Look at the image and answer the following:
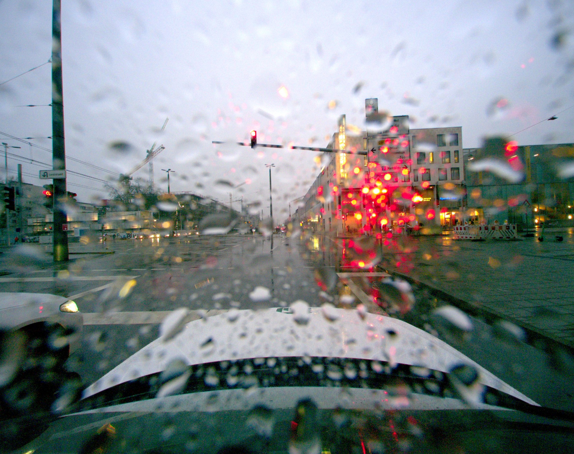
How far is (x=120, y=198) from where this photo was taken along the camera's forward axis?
73762mm

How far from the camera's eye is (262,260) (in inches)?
376

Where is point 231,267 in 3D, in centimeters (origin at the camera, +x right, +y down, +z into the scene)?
(-222, 154, 795)

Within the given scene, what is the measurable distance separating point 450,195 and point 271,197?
39371mm

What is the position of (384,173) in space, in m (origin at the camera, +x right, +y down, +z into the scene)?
(4.57, -2.53, 10.48)

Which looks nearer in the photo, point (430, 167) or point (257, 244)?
point (430, 167)

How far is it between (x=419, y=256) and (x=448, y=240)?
9253mm

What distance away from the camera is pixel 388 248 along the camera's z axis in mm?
12818

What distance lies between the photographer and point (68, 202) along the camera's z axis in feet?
33.8

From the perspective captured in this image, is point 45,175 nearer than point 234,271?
No

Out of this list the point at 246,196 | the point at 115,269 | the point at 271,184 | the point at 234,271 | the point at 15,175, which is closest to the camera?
the point at 234,271

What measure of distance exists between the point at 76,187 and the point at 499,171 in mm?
68020

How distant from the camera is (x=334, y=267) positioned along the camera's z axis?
7708 millimetres

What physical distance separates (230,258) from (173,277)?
10.8ft

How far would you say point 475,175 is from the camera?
155 ft

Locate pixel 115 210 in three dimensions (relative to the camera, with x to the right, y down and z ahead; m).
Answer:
(-60.97, -5.09, 74.82)

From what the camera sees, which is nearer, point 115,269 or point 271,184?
point 115,269

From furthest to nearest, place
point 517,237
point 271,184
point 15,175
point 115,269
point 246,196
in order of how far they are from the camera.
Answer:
point 271,184 → point 246,196 → point 517,237 → point 15,175 → point 115,269

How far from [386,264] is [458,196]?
23.5 m

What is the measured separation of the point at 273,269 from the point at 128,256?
371 inches

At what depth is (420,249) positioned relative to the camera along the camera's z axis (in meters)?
11.7

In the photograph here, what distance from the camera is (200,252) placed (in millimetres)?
12676

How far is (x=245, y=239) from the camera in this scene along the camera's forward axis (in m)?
39.3
